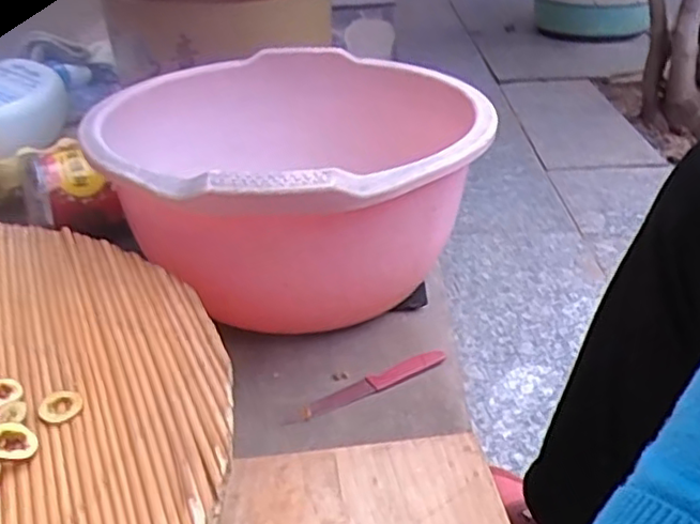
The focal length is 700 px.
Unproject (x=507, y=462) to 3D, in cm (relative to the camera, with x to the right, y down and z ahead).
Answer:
(18.7, 23.7, 83.1)

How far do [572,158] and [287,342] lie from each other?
3.774 feet

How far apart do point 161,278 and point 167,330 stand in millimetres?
71

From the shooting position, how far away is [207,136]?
865mm

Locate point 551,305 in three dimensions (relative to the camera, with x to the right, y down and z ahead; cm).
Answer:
(32.4, 7.0, 113.0)

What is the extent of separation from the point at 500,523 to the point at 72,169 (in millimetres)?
617

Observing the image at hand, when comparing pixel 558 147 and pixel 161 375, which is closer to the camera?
pixel 161 375

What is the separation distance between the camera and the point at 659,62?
178.0 cm

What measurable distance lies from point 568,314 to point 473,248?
0.233 meters

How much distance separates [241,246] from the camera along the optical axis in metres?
0.583

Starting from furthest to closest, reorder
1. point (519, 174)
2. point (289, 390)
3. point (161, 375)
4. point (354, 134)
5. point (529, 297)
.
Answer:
point (519, 174) > point (529, 297) > point (354, 134) > point (289, 390) > point (161, 375)

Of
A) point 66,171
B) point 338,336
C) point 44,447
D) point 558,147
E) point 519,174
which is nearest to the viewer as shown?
point 44,447

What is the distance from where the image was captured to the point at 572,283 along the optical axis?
3.888 ft

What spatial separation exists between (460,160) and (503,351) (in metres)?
0.466

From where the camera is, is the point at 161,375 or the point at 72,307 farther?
the point at 72,307

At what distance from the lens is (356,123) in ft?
3.227

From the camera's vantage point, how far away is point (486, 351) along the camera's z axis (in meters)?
1.017

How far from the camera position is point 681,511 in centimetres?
27.1

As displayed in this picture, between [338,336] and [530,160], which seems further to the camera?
[530,160]

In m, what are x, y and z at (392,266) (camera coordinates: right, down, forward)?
(0.040, 0.005, 0.659)

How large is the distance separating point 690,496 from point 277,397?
0.417 meters

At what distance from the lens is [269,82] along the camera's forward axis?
84.9cm

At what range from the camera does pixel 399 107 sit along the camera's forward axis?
39.79 inches
